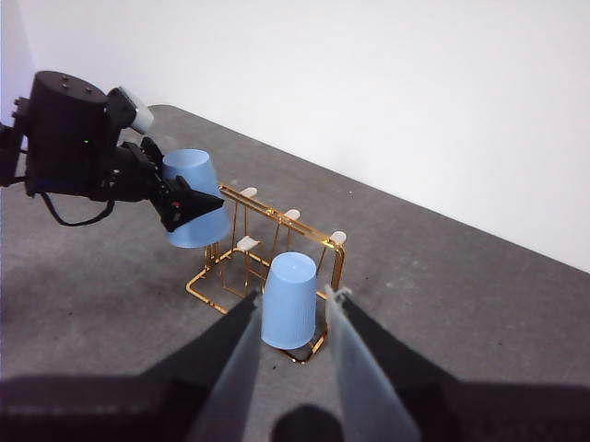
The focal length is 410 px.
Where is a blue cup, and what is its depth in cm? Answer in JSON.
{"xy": [289, 289], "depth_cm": 48.8}
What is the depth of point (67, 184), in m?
0.405
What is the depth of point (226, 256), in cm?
71.0
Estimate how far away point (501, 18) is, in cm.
67.6
